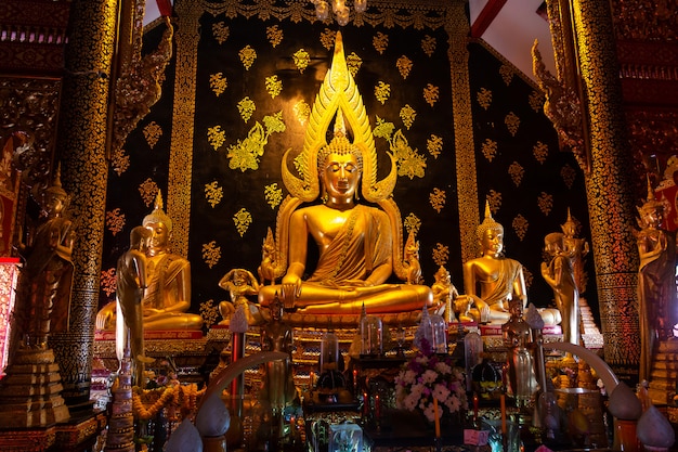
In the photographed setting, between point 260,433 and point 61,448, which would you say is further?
point 61,448

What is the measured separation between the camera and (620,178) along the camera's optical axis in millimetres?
4309

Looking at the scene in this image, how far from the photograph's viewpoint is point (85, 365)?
11.5ft

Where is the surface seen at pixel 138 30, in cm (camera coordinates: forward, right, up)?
(461, -176, 171)

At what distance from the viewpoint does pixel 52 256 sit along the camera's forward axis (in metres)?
3.17

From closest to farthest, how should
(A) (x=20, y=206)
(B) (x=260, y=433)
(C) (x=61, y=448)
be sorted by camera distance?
(B) (x=260, y=433)
(C) (x=61, y=448)
(A) (x=20, y=206)

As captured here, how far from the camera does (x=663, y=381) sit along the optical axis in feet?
11.7

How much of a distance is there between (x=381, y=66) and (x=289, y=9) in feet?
4.71

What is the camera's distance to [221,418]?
5.99ft

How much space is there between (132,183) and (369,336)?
12.4 ft

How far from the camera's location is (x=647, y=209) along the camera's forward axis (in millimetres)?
3914

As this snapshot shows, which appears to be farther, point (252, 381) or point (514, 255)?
point (514, 255)

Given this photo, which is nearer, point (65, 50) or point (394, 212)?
point (65, 50)

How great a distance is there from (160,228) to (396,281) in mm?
2747

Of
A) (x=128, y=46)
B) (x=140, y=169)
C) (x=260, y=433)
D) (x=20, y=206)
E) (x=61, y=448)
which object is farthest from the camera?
(x=140, y=169)

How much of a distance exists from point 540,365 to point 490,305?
115 inches

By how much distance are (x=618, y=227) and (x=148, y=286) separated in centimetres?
447

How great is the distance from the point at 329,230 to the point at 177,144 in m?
2.11

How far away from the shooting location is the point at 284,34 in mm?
6898

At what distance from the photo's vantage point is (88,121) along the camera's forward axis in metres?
3.84

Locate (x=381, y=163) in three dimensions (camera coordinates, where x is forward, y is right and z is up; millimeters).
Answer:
(6621, 539, 791)

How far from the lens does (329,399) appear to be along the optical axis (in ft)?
9.36

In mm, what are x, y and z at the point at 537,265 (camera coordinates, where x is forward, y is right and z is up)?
(6445, 2437, -478)
